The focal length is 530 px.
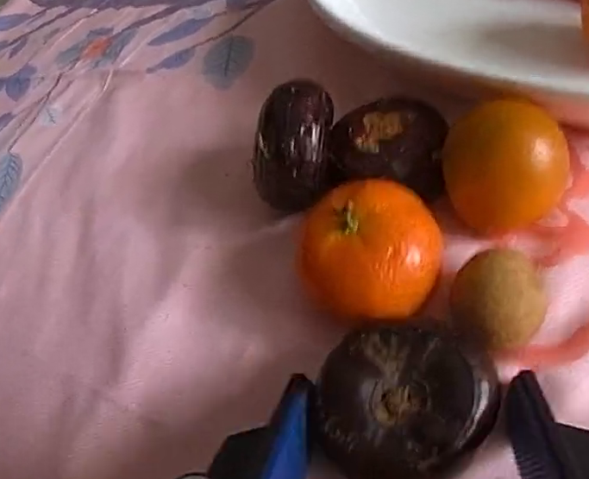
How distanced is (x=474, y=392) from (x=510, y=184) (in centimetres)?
5.6

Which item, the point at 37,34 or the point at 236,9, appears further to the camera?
the point at 37,34

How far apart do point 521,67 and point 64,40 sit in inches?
12.03

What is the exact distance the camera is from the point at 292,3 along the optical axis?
0.257 m

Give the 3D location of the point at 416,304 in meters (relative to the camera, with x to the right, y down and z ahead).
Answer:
(0.029, 0.016, 0.126)

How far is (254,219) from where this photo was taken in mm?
175

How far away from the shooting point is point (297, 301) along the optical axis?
15.1 cm

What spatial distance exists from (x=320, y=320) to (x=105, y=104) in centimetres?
17.3

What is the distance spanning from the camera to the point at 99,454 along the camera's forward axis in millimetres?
140

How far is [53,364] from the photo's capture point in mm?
165

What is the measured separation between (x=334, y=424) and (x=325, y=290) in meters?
0.034

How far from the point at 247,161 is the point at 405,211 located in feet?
0.271

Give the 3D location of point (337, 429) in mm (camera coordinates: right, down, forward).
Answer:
(8, 40, 107)

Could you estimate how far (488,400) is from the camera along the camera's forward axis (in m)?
0.103

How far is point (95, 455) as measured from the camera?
140mm

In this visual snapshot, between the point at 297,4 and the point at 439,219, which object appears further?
the point at 297,4

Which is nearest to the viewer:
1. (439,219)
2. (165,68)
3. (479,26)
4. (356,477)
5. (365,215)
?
(356,477)

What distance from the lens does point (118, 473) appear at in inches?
5.29

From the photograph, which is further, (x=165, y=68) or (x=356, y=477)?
(x=165, y=68)

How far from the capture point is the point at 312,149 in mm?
145

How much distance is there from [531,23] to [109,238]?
0.614 ft

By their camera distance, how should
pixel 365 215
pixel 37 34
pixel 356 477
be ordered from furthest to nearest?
pixel 37 34 → pixel 365 215 → pixel 356 477

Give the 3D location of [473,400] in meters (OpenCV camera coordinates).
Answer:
(0.036, 0.033, 0.102)
